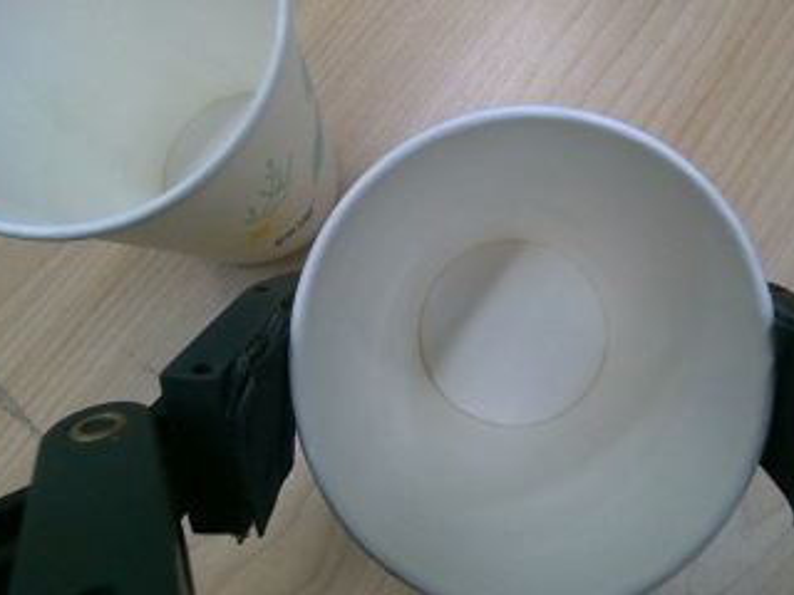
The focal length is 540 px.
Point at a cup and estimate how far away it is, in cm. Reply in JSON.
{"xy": [532, 345], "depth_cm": 14.0}
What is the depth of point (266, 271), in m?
0.165
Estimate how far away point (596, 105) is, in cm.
16.8
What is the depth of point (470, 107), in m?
0.169
